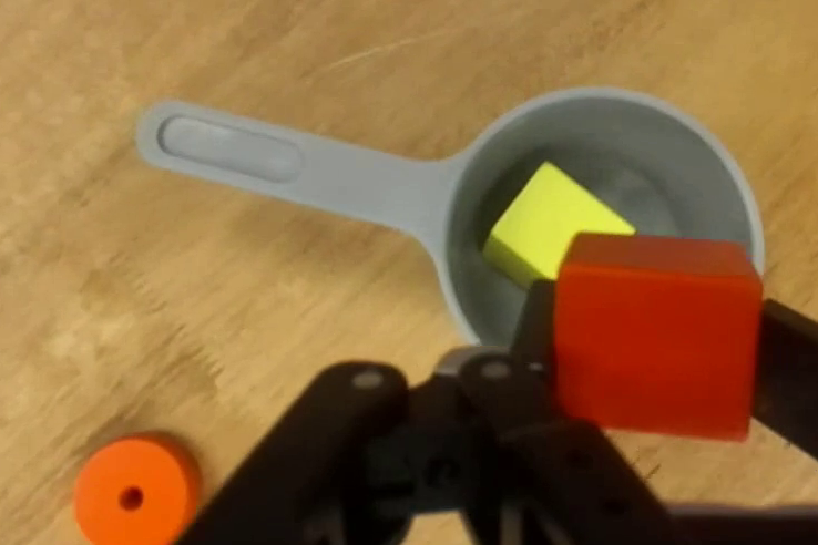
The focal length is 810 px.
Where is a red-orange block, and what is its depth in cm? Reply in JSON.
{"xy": [656, 352], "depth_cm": 13.6}
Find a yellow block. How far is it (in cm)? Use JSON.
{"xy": [553, 220], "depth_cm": 23.7}
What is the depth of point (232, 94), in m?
0.279
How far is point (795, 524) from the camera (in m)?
0.095
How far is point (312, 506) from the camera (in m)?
0.094
